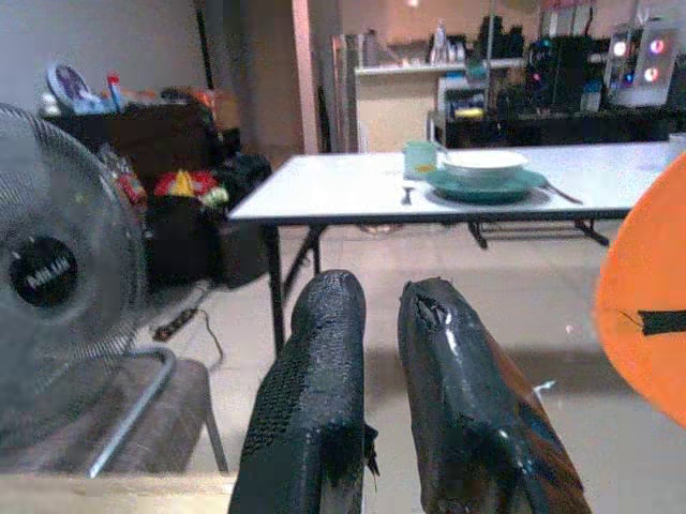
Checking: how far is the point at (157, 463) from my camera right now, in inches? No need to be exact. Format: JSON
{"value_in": 27}
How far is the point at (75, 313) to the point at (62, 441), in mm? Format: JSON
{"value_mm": 234}
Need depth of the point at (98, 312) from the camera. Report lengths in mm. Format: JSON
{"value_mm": 648}
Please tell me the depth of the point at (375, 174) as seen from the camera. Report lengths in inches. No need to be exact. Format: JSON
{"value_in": 39}
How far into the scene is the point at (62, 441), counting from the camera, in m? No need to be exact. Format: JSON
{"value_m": 0.68}
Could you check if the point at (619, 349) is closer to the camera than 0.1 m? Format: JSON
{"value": false}
